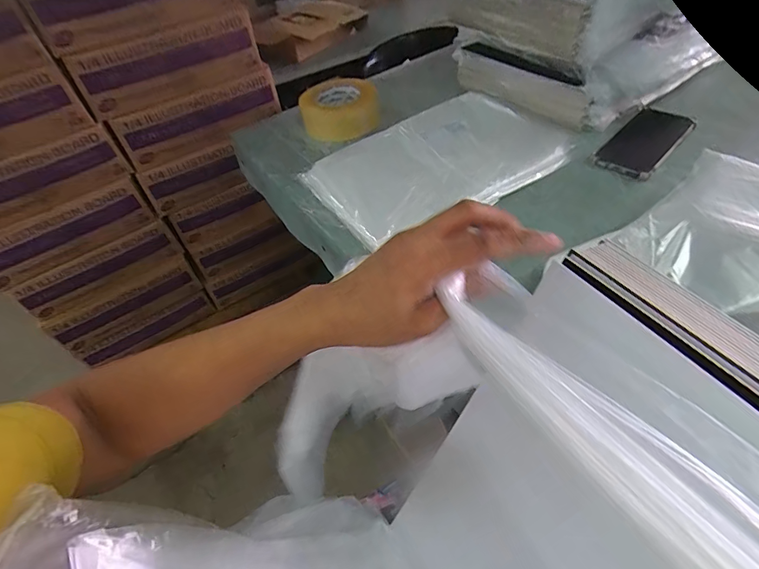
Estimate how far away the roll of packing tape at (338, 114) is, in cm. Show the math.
Opposite edges: (298, 107), (379, 107)
Physical span across the line of sight ≈ 14.7 cm
Span in the image = 379 − 298 = 81 px
Focal length ≈ 420 px
Depth = focal length × physical span / span in the image = 420 × 14.7 / 81 = 76.2 cm
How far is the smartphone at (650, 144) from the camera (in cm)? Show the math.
Opposite edges: (592, 161), (695, 123)
Physical span across the line of sight ≈ 16.1 cm
Span in the image = √((695 − 592)² + (161 − 123)²) = 110 px
Depth = focal length × physical span / span in the image = 420 × 16.1 / 110 = 61.5 cm
